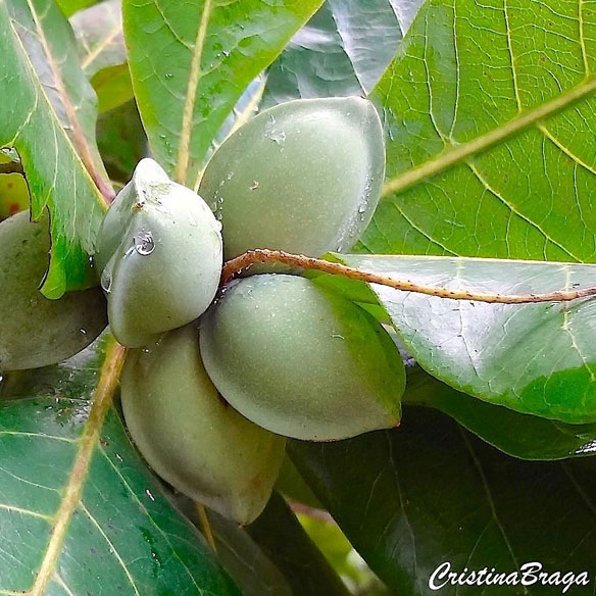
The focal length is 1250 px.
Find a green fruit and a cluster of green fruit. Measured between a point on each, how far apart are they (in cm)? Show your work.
Green fruit: at (302, 360), depth ≈ 31.6 cm
Cluster of green fruit: at (200, 328), depth ≈ 34.0 cm
Difference across the image ≈ 2.7 cm
Depth difference = 34.0 - 31.6 = 2.4 cm
Straight-line distance = √(difference across the image² + depth difference²) = √(2.7² + 2.4²) = 3.6 cm
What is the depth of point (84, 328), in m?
0.35
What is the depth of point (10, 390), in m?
0.38
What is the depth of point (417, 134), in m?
0.38
